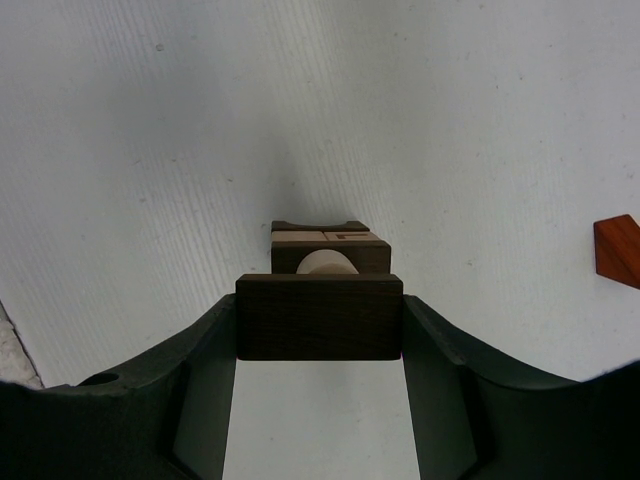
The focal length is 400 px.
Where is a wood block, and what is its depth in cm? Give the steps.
Location: (294, 317)
Edge pixels: (319, 275), (319, 359)
Size in pixels = 359 − 275 = 84 px
Actual size ≈ 2.8 cm
Depth = focal length × actual size / size in pixels = 400 × 2.8 / 84 = 13.3 cm
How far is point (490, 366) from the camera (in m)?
0.077
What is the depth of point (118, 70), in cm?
22.5
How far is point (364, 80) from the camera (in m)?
0.241
